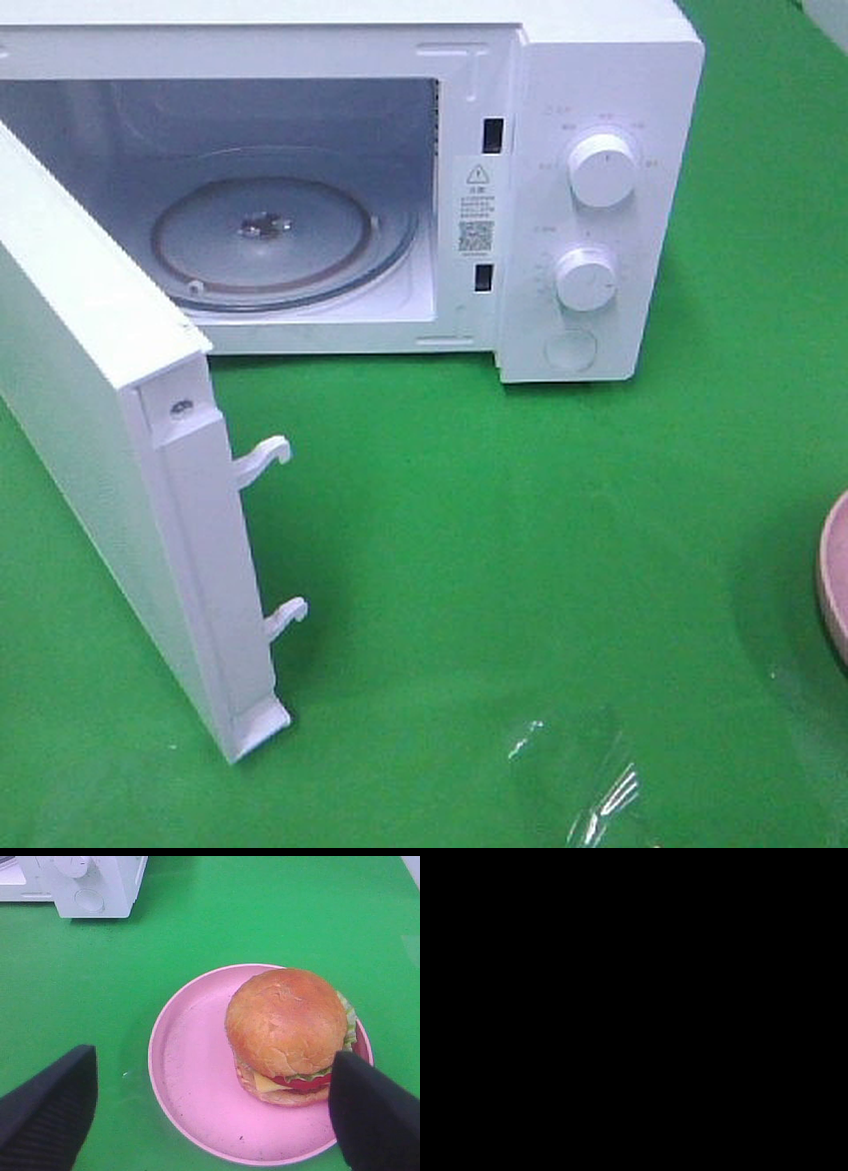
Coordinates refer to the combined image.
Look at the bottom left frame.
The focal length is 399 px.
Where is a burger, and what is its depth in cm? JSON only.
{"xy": [286, 1026], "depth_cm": 30.7}
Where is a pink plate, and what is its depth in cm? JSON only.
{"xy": [194, 1074], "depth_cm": 38.4}
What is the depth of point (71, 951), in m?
0.514
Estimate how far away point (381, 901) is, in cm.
55.9
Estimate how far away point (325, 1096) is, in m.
0.346
